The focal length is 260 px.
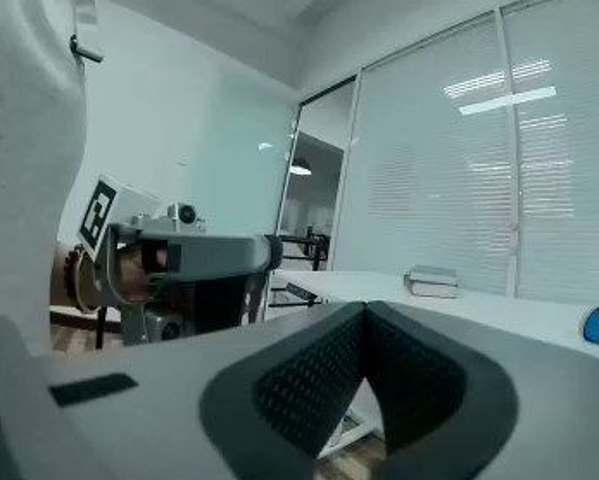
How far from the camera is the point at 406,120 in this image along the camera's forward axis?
4.274 ft

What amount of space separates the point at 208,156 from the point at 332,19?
187.0 cm

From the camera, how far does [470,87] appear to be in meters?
0.963

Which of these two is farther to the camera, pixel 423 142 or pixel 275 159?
pixel 275 159

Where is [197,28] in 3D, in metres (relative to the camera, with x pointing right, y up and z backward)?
(-1.037, 1.798, -1.898)

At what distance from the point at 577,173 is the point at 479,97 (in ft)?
1.962

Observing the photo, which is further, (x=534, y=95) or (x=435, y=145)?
(x=435, y=145)

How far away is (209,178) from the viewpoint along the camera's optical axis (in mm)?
2167

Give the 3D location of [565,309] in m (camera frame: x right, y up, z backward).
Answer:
(0.805, -0.283, -0.580)

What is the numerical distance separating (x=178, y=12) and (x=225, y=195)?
5.623ft

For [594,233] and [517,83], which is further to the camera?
[517,83]

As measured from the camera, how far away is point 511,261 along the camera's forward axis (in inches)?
31.94

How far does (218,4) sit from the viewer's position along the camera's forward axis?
192.6cm

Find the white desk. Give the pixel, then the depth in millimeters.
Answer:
[506,304], 702 millimeters

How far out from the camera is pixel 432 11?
1114 mm

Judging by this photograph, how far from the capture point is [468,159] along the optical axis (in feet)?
3.243

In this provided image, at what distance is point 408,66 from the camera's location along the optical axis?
1.304 m

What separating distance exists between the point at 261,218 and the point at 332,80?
137.1 centimetres
